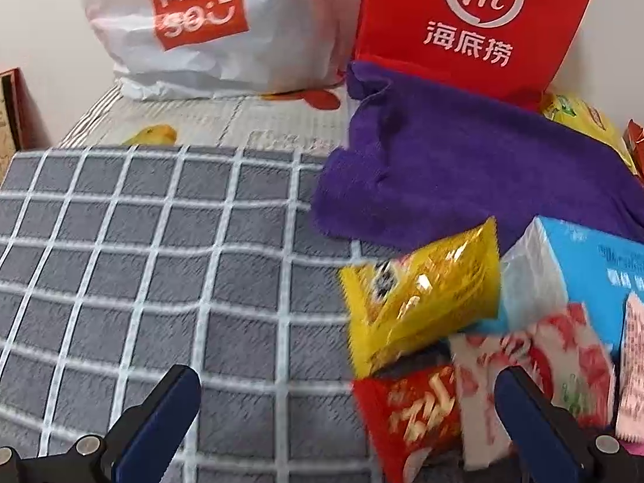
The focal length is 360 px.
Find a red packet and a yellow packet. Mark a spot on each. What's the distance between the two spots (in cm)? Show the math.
Red packet: at (411, 415), depth ≈ 14.6 cm
Yellow packet: at (407, 302), depth ≈ 16.4 cm
Offset in the image plane ≈ 4.9 cm
Depth offset = 16.4 - 14.6 = 1.8 cm
Straight-line distance = √(offset in the image plane² + depth offset²) = √(4.9² + 1.8²) = 5.2 cm
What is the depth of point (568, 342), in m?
0.137
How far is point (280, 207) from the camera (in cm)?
22.7
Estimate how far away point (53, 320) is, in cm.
15.5
